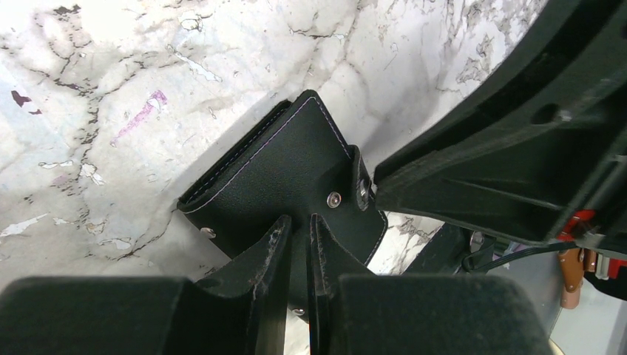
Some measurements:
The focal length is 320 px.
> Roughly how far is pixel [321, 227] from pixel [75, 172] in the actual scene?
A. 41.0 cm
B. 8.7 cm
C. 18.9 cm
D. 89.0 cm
B
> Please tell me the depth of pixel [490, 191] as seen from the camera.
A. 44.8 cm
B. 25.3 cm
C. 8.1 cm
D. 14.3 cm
D
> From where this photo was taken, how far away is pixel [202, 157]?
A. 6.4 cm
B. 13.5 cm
B
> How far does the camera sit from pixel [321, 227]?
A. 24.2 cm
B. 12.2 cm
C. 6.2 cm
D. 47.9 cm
B
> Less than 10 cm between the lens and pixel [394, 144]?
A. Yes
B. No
B
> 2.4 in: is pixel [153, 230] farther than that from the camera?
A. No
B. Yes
B
